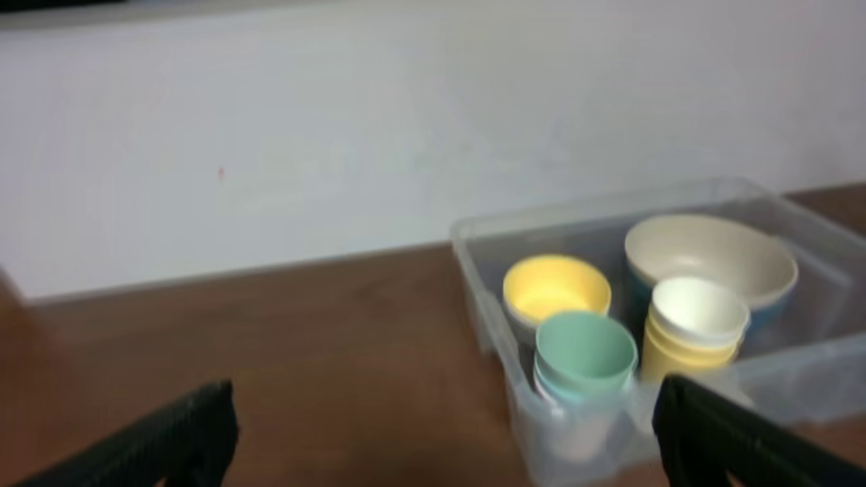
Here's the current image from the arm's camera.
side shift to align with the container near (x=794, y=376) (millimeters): 280 right
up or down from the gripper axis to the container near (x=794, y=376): down
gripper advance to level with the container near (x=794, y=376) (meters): 0.19
